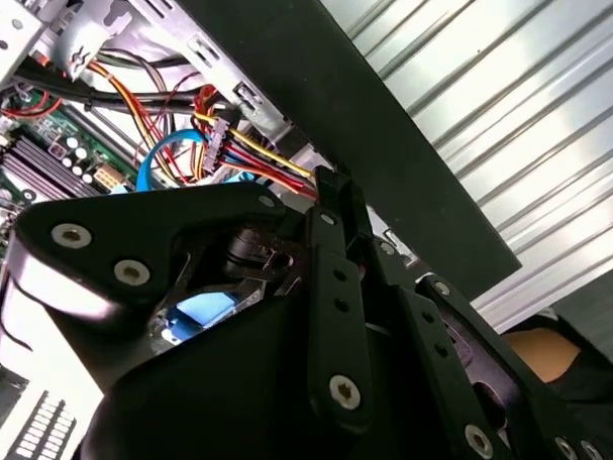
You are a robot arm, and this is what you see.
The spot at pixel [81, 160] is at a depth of 31 cm.
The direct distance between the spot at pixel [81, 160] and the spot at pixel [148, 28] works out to 12 cm.
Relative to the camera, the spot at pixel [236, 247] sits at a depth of 11 cm.
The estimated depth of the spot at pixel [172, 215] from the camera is 9 cm.
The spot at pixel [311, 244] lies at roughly 10 cm from the camera.
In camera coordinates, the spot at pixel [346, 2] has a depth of 29 cm.
